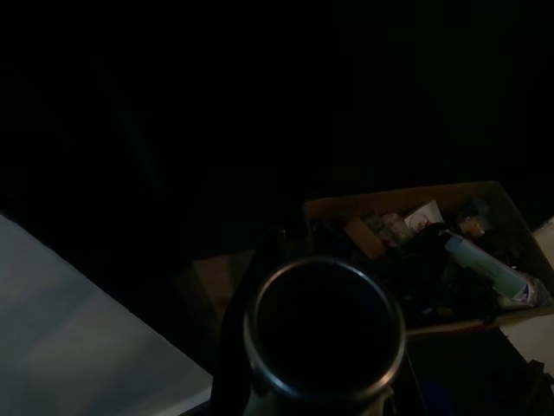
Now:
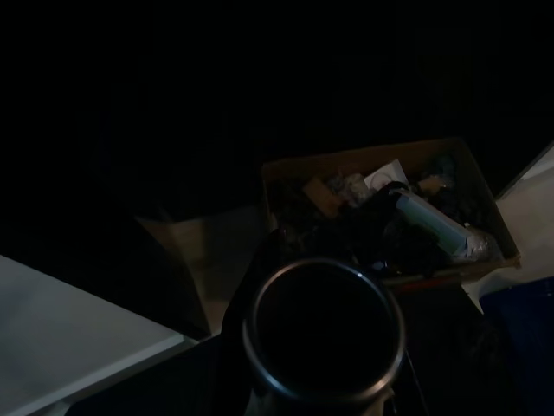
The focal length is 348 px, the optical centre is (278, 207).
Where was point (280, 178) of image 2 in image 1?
[319, 215]
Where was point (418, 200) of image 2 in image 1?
[469, 243]
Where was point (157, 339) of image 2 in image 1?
[195, 396]
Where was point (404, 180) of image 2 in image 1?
[442, 221]
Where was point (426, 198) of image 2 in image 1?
[471, 241]
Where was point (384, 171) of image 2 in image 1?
[422, 211]
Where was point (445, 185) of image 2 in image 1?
[482, 227]
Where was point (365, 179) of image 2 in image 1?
[405, 220]
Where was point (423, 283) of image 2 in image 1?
[472, 328]
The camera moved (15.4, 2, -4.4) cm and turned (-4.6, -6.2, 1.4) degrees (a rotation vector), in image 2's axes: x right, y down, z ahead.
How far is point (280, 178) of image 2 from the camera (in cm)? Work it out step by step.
Match in image 1: (319, 215)
Lens distortion: small
Corrected for the turn = (319, 215) rotated by (4.6, 6.2, -1.4) degrees = (358, 185)
Disparity in x = 358 - 280 = 78 px
Pixels from centre = 358 - 278 = 80 px
Depth = (focal length × move right - pixels from centre × move ahead) / disparity = (348 × 15.4 - 80 × (-4.4)) / 78 = (5359.2 - (-352)) / 78 = 5711.2 / 78 = 73.2 cm
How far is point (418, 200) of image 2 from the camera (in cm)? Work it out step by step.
Match in image 1: (469, 243)
Lens distortion: small
Corrected for the turn = (469, 243) rotated by (4.6, 6.2, -1.4) degrees = (521, 211)
Disparity in x = 521 - 418 = 103 px
Pixels from centre = 521 - 278 = 243 px
Depth = (focal length × move right - pixels from centre × move ahead) / disparity = (348 × 15.4 - 243 × (-4.4)) / 103 = (5359.2 - (-1069.2)) / 103 = 6428.4 / 103 = 62.4 cm
